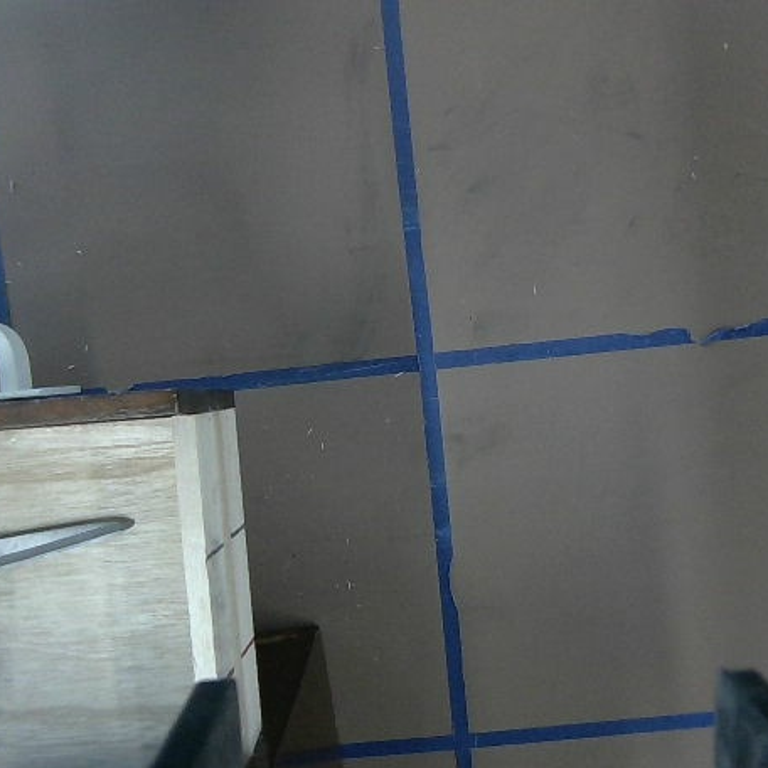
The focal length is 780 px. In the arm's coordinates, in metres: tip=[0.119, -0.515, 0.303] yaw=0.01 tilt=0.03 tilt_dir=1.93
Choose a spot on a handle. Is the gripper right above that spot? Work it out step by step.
Handle: at (12, 357)
Spot straight below the gripper: (445, 466)
Error right in the image ≈ -0.174 m
Error up in the image ≈ 0.070 m
Image right, in the arm's axes = (cos(yaw), sin(yaw)) = (cos(0.01), sin(0.01)) = (1.000, 0.010)
Image up, in the arm's axes = (-sin(yaw), cos(yaw)) = (-0.010, 1.000)
Move = error right × image right + error up × image up = -0.174 × (1.000, 0.010) + 0.070 × (-0.010, 1.000) = (-0.175, 0.068) m
Goal = tip + move = (0.119, -0.515) + (-0.175, 0.068) = (-0.056, -0.447) m
Length of the move = √((-0.175)² + 0.068²) = 0.188 m
Lined up (within 0.02 m)? 0.188 ≥ 0.02, so no
